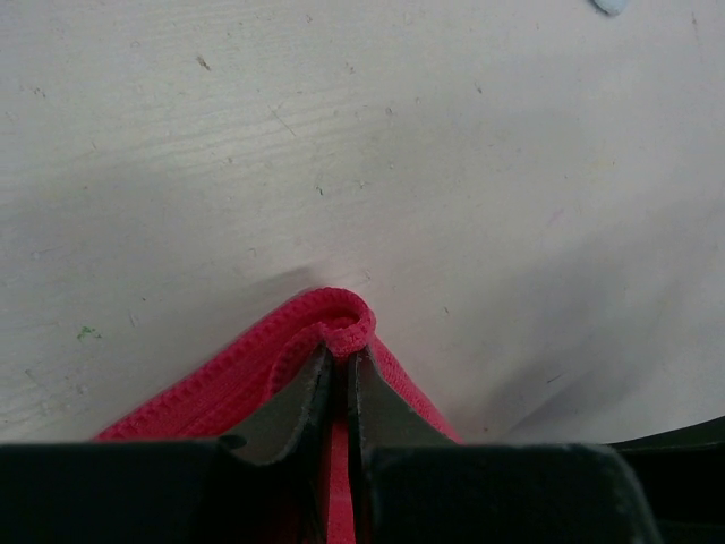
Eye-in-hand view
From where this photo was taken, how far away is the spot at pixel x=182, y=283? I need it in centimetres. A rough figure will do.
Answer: 14 centimetres
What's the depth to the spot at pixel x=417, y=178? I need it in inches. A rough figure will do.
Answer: 7 inches
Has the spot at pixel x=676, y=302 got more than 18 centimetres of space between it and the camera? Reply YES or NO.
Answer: YES
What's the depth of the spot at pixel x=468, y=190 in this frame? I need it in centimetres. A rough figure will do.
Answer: 19 centimetres
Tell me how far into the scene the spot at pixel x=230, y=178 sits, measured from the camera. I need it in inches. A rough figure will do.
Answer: 6 inches
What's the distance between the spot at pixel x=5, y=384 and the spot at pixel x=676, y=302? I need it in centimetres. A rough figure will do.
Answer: 33 centimetres
